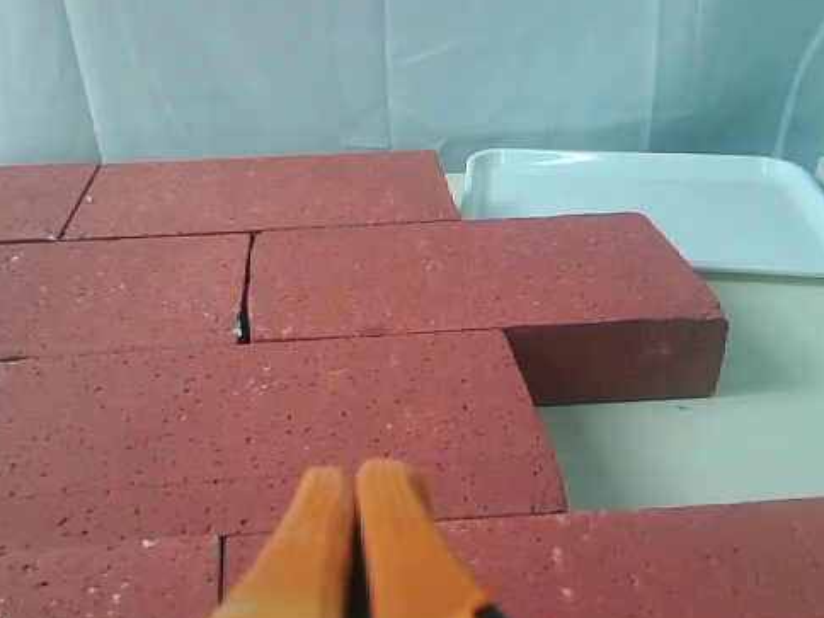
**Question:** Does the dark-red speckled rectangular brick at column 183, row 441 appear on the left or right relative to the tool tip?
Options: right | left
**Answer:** left

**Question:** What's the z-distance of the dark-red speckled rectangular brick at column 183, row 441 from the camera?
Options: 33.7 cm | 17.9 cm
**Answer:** 33.7 cm

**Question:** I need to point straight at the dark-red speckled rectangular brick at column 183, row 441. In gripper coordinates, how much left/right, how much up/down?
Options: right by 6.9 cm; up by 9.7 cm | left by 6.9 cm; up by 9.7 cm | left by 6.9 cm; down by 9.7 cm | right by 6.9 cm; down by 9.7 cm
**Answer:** left by 6.9 cm; down by 9.7 cm

